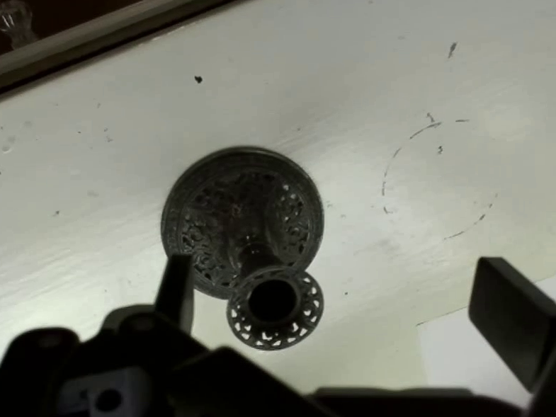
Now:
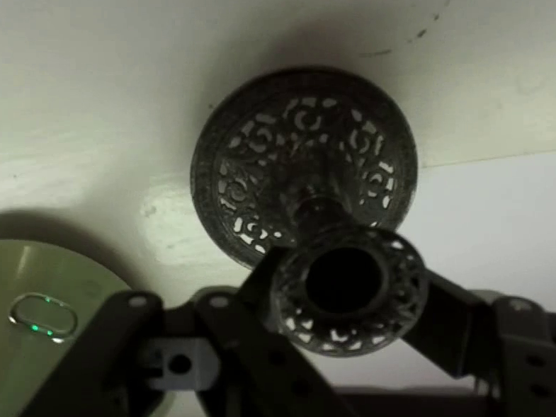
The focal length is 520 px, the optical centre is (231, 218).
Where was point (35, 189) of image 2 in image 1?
hidden
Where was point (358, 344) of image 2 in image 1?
on the gripper
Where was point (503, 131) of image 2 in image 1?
[546, 260]
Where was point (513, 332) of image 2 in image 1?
on the gripper
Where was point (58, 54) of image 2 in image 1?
hidden
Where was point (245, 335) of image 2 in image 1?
on the gripper
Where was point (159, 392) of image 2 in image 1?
on the gripper
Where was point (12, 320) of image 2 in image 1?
out of view
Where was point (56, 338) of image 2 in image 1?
out of view
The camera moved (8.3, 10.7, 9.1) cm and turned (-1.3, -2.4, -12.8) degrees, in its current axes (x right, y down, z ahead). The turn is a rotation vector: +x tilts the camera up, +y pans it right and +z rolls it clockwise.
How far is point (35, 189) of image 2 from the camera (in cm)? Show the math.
Match in image 1: hidden, so can't triangulate
Estimated depth ≈ 24.9 cm
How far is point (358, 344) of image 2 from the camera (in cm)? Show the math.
Match in image 1: it moves with the camera, so can't triangulate
Estimated depth ≈ 14.7 cm
